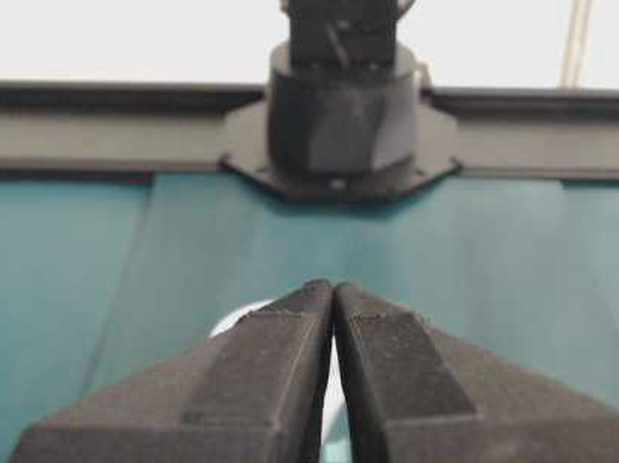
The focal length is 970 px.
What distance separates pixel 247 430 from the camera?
0.093 metres

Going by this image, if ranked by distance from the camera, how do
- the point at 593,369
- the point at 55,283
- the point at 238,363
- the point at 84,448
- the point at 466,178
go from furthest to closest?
the point at 466,178 → the point at 55,283 → the point at 593,369 → the point at 238,363 → the point at 84,448

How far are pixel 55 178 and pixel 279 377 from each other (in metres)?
0.713

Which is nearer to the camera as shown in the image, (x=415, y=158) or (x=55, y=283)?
(x=55, y=283)

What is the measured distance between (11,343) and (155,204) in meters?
0.185

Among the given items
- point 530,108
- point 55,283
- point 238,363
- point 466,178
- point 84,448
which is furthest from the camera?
point 530,108

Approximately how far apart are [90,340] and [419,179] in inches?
11.45

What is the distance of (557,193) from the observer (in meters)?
0.759

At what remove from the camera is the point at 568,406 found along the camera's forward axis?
0.320 feet

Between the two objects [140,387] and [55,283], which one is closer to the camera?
[140,387]

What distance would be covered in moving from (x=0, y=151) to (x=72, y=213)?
0.416 feet

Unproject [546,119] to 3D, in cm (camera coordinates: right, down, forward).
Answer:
(22.0, -10.5, 89.5)

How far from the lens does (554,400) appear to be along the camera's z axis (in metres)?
0.100

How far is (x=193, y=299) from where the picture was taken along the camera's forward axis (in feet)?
2.053

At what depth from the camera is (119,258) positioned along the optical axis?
2.242 ft

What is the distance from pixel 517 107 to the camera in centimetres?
91.4

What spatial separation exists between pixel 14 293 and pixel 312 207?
0.226 m

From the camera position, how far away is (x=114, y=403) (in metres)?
0.099

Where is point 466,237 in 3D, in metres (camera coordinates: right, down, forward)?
(0.113, 0.004, 0.697)

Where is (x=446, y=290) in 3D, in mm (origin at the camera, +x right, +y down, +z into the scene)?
(90, 39, 634)

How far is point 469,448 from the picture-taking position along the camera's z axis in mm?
91

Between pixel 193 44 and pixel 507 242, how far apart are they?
1.530 ft

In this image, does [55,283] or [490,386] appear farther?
[55,283]
